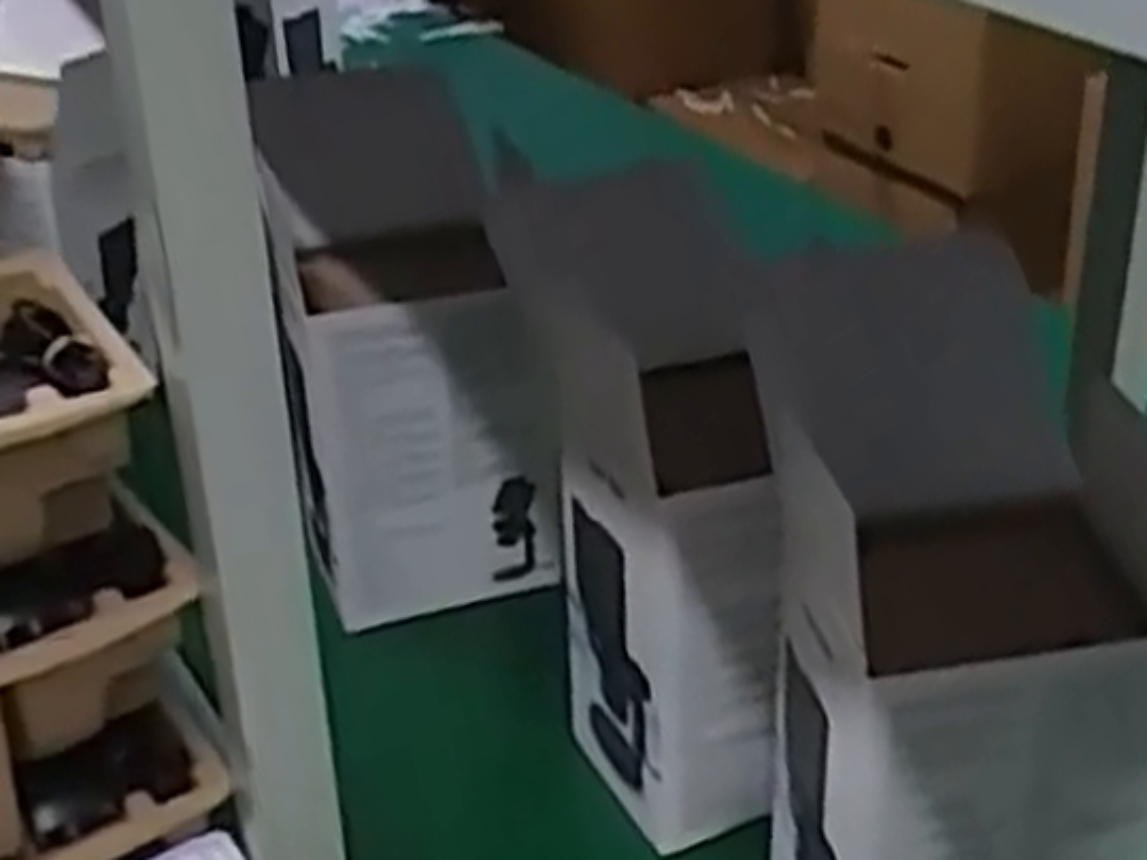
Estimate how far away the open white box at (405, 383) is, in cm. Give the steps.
Endpoints: (376, 71), (451, 610)
Actual size ≈ 36.2 cm
Apparent size = √((451 − 376)² + (610 − 71)²) = 544 px
Focal length ≈ 1570 px
Depth = focal length × actual size ÷ apparent size = 1570 × 36.2 ÷ 544 = 104.5 cm
